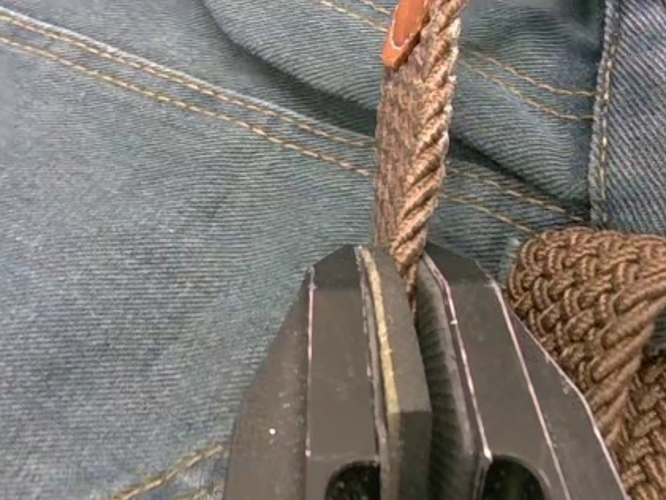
i need the depth for the braided belt located at [416, 141]
In cm, please. -> 8.7
Depth comparison between pixel [22, 253] and pixel [65, 470]: which is farther? -> pixel [22, 253]
Estimate the extra distance from the camera to pixel [415, 223] compared with pixel [350, 421]. In cm, please. -> 2.3
